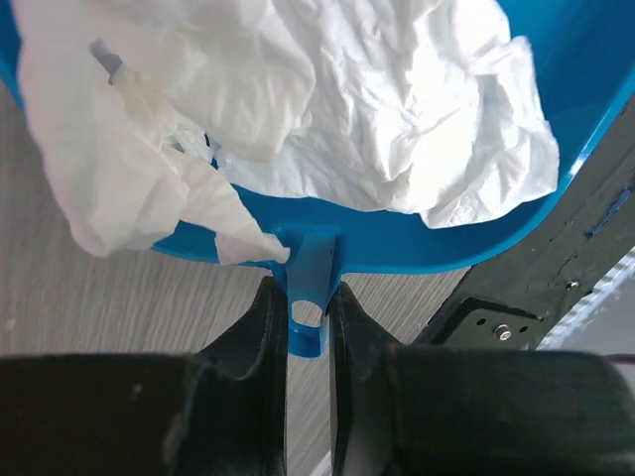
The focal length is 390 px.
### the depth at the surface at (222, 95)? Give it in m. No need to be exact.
Close to 0.07 meters.

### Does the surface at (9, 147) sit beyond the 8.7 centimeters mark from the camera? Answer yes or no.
yes

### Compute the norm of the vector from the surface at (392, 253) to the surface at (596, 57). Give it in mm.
About 62 millimeters, straight-line.

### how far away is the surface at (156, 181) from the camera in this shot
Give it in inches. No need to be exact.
Close to 3 inches.

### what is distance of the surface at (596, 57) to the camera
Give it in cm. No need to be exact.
I'd say 7 centimeters.

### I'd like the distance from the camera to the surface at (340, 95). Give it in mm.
Around 72 millimeters.

